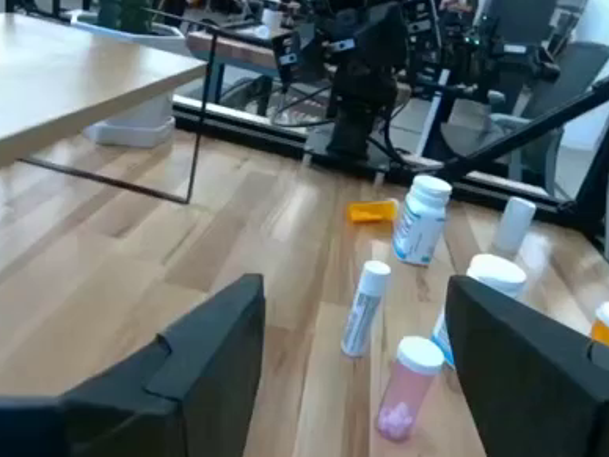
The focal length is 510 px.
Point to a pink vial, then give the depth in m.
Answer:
(407, 385), 0.293 m

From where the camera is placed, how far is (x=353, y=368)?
36.2cm

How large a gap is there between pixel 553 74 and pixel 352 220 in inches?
56.31

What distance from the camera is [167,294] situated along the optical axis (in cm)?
39.2

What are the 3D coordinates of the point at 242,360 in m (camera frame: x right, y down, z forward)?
(-0.010, 0.022, 0.085)

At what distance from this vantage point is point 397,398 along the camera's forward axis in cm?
30.0

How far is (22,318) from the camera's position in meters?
0.337

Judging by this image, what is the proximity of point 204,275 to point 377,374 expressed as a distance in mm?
163

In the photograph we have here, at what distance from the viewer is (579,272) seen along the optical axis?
60.1cm

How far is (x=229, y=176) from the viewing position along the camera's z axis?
635mm

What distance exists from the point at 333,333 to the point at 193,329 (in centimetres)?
32.3

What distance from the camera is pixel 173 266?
430mm

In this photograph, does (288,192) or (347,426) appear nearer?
(347,426)

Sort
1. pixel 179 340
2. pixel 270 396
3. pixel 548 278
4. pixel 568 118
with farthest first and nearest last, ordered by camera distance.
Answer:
pixel 568 118, pixel 548 278, pixel 270 396, pixel 179 340

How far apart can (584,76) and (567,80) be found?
0.226 ft

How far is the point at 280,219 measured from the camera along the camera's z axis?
55.7 cm

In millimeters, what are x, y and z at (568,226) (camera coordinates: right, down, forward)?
(393, -2, 742)

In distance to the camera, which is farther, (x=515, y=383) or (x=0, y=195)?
(x=0, y=195)
